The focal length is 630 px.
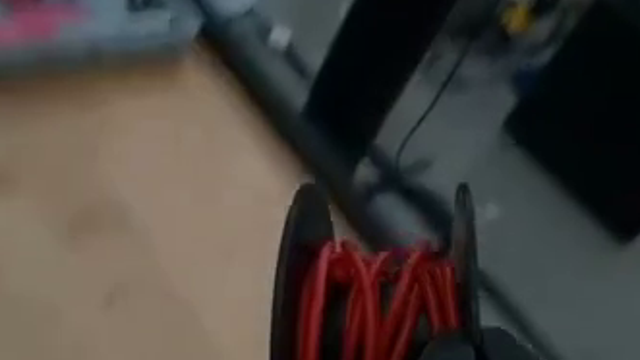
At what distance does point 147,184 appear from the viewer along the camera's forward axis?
403mm

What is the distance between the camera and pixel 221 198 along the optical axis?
1.372 feet

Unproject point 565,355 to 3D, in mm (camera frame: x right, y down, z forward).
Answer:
(637, 453, 1530)

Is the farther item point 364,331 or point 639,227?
point 639,227

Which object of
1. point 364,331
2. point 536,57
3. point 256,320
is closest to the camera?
point 364,331

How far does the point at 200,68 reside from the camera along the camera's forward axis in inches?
19.59

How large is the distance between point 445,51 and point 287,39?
636 mm

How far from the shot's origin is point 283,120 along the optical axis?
1.578 ft

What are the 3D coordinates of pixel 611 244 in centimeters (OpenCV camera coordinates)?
(96.1, 20.9, 195.1)

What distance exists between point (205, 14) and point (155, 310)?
25.3cm

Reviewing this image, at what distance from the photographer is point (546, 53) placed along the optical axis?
7.773 ft

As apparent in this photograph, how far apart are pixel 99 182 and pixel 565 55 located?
1766mm

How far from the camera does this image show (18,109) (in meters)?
0.41

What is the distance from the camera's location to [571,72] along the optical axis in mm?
1875

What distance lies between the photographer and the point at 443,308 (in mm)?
115

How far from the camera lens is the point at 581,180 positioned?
196.3 centimetres

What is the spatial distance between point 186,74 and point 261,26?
1.61 m

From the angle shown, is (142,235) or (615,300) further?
(615,300)

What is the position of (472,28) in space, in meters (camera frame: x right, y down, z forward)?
(0.576, -0.564, 2.359)

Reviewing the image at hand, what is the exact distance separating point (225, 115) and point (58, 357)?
0.22 metres

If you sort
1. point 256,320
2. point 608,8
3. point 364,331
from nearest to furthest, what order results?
point 364,331
point 256,320
point 608,8

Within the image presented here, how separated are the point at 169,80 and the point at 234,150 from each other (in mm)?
72

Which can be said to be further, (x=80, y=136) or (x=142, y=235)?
(x=80, y=136)
